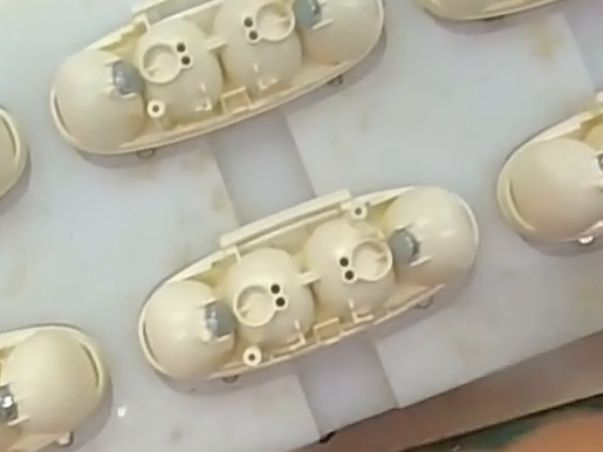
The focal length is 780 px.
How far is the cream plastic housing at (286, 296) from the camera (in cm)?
14.3
